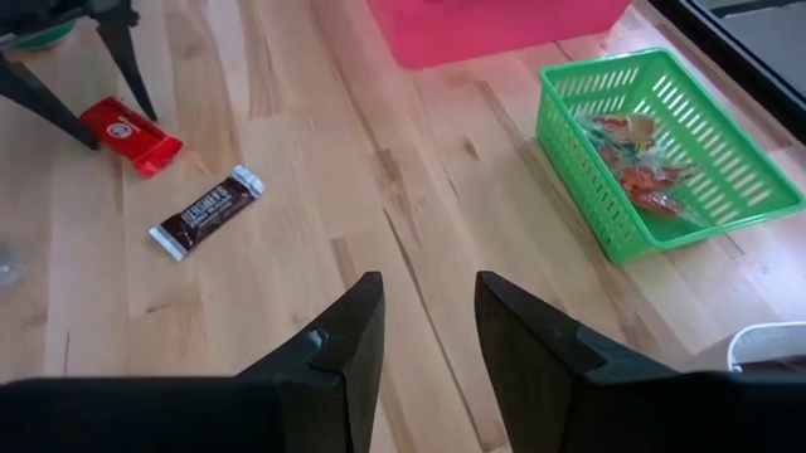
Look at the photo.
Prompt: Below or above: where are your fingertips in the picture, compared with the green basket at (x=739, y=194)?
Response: below

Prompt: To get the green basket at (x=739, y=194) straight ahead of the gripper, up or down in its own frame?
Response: down

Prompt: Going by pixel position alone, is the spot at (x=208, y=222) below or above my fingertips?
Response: above

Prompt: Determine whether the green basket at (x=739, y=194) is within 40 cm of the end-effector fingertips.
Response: yes

